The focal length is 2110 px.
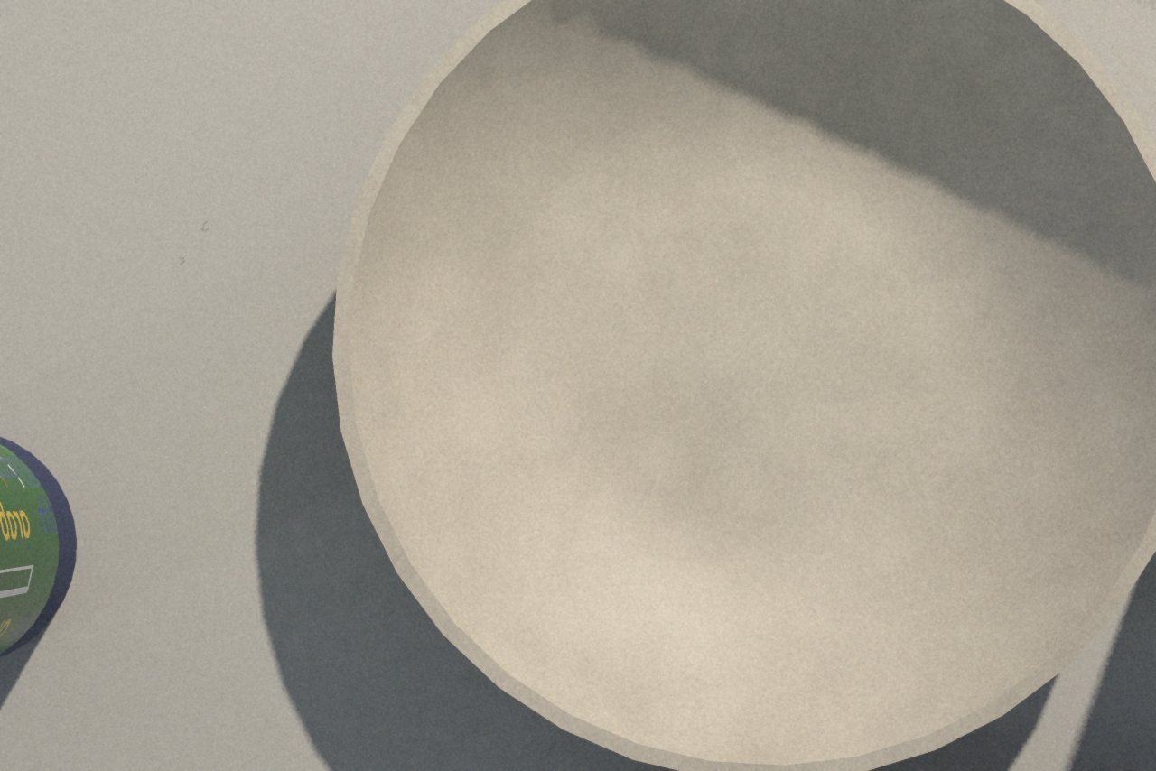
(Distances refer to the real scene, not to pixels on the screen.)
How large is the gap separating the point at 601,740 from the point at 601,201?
108mm

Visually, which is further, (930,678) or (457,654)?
(457,654)

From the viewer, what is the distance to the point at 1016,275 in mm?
415

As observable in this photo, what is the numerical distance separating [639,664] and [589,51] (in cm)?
11.8

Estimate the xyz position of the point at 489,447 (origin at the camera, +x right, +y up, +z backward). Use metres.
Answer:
(-0.017, -0.012, -0.412)

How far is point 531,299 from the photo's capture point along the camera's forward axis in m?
0.419

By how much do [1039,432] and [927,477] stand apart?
2.4 cm

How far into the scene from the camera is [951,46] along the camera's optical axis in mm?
404

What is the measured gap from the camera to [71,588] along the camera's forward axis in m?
0.422

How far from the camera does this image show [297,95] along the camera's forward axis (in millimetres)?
427

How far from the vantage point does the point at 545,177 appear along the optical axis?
0.415 metres

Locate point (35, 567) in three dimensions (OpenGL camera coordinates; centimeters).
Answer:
(-10.0, -3.4, -39.0)

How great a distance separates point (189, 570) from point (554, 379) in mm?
83

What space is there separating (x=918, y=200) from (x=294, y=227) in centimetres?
12.5

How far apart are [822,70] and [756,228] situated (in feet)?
0.110

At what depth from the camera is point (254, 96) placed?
427mm

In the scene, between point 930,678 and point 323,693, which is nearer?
point 930,678

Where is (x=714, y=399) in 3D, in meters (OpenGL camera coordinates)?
(0.027, -0.003, -0.420)

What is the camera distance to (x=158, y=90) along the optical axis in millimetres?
427

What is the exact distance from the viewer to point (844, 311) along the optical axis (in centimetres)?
42.1
